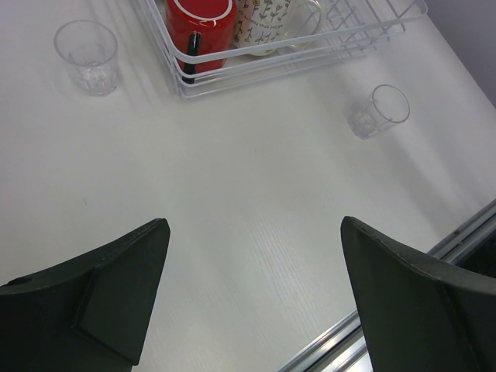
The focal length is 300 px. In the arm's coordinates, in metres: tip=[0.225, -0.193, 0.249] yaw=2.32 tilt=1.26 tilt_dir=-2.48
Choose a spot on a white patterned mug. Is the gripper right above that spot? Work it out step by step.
White patterned mug: at (262, 19)
Where the gripper would land: (202, 272)
Gap right in the picture ≈ 0.046 m
Gap up in the picture ≈ 0.309 m
Picture right, in the arm's axes = (cos(yaw), sin(yaw)) = (cos(2.32), sin(2.32)) = (-0.681, 0.732)
Picture up, in the arm's axes = (-sin(yaw), cos(yaw)) = (-0.732, -0.681)
Move = gap right × picture right + gap up × picture up = 0.046 × (-0.681, 0.732) + 0.309 × (-0.732, -0.681) = (-0.258, -0.177) m
Target = tip + move = (0.225, -0.193) + (-0.258, -0.177) = (-0.033, -0.370) m
Distance to move = √((-0.258)² + (-0.177)²) = 0.313 m
Lined up (within 0.02 m)? 0.313 ≥ 0.02, so no
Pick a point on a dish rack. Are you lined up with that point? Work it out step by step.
Dish rack: at (346, 32)
Where the gripper would land: (202, 272)
Gap right in the picture ≈ 0.170 m
Gap up in the picture ≈ 0.320 m
Picture right, in the arm's axes = (cos(yaw), sin(yaw)) = (cos(2.32), sin(2.32)) = (-0.681, 0.732)
Picture up, in the arm's axes = (-sin(yaw), cos(yaw)) = (-0.732, -0.681)
Move = gap right × picture right + gap up × picture up = 0.170 × (-0.681, 0.732) + 0.320 × (-0.732, -0.681) = (-0.350, -0.093) m
Target = tip + move = (0.225, -0.193) + (-0.350, -0.093) = (-0.125, -0.286) m
Distance to move = √((-0.350)² + (-0.093)²) = 0.362 m
Lined up (within 0.02 m)? 0.362 ≥ 0.02, so no
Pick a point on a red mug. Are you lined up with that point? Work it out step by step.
Red mug: at (200, 25)
Where the gripper would land: (202, 272)
Gap right in the picture ≈ -0.032 m
Gap up in the picture ≈ 0.259 m
Picture right, in the arm's axes = (cos(yaw), sin(yaw)) = (cos(2.32), sin(2.32)) = (-0.681, 0.732)
Picture up, in the arm's axes = (-sin(yaw), cos(yaw)) = (-0.732, -0.681)
Move = gap right × picture right + gap up × picture up = -0.032 × (-0.681, 0.732) + 0.259 × (-0.732, -0.681) = (-0.168, -0.200) m
Target = tip + move = (0.225, -0.193) + (-0.168, -0.200) = (0.057, -0.393) m
Distance to move = √((-0.168)² + (-0.200)²) = 0.261 m
Lined up (within 0.02 m)? 0.261 ≥ 0.02, so no
